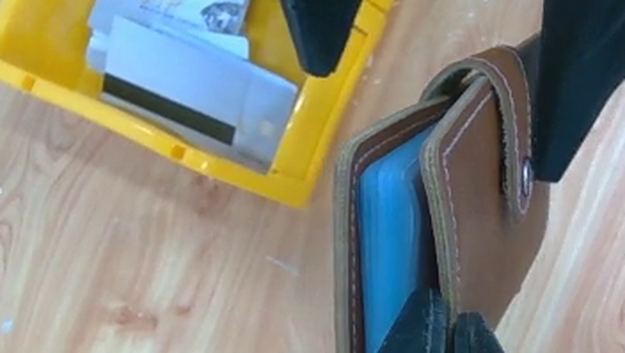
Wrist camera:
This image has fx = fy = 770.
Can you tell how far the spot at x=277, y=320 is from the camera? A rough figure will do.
about 46 centimeters

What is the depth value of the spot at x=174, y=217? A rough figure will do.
about 48 centimeters

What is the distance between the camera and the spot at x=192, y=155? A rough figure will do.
about 40 centimeters

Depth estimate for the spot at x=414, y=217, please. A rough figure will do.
about 13 centimeters

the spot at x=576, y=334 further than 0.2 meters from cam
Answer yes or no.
yes

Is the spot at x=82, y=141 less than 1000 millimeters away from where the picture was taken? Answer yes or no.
yes

